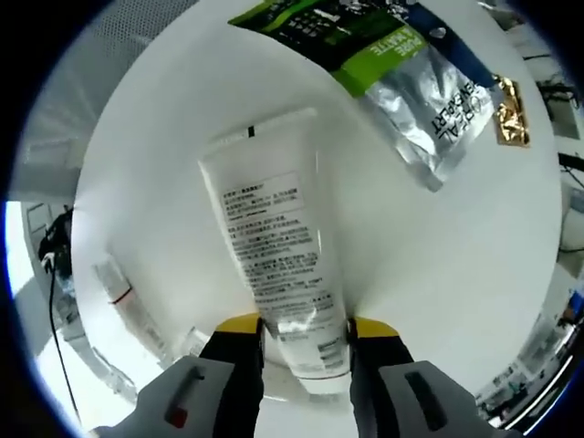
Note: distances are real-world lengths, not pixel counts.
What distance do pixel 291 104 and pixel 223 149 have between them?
0.039 metres

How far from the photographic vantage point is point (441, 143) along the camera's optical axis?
79mm

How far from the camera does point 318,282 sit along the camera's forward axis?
0.084 meters

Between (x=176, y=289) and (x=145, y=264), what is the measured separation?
0.035 meters

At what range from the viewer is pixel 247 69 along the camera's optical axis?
7.2 centimetres

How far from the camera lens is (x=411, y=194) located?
0.091m

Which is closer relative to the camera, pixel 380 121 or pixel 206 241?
pixel 380 121

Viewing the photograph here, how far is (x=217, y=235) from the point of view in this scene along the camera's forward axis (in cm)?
10.2

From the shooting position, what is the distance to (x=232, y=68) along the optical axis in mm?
72

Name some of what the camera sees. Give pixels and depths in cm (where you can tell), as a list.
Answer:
- bottle (127, 301)
- white table (456, 228): 9.6 cm
- white tube (278, 243): 7.9 cm

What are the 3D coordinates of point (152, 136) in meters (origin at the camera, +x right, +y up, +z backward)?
(-0.095, 0.058, -0.083)

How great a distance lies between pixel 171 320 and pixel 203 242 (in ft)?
0.338

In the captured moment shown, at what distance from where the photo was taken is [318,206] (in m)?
0.082

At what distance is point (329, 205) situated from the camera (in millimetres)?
95

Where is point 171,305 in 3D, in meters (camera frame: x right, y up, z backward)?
(-0.111, -0.065, -0.125)

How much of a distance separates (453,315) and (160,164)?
25.4 centimetres

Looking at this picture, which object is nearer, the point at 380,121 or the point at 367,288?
the point at 380,121
